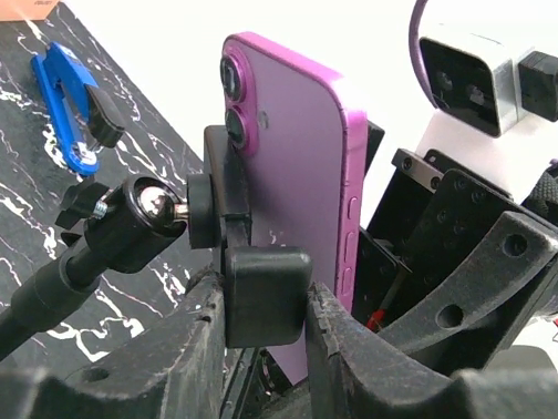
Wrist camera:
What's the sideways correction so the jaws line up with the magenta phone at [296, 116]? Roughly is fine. 0.01 m right
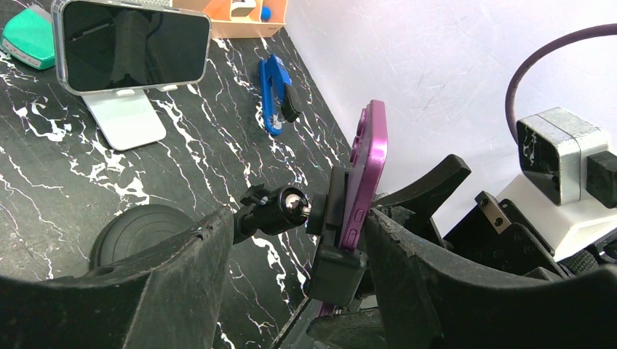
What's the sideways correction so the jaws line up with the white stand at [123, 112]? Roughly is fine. 0.19 m left
